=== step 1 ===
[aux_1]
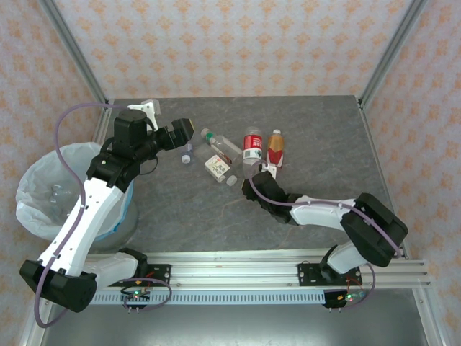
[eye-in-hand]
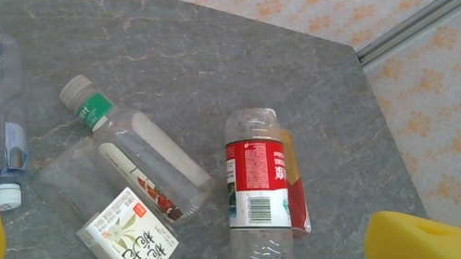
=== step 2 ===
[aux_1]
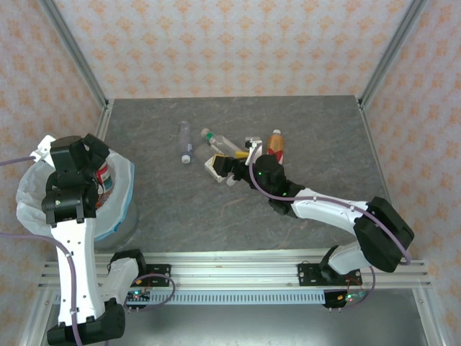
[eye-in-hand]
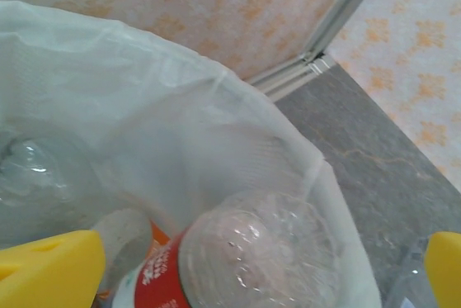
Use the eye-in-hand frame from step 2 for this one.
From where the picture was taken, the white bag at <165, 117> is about 194 millimeters away.
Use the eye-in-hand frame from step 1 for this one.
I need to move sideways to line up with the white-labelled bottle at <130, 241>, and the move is 52 millimeters left.
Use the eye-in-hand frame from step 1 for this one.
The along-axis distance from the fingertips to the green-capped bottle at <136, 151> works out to 261 millimeters.
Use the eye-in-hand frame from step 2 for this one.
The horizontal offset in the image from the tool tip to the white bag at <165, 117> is 59 millimeters left.
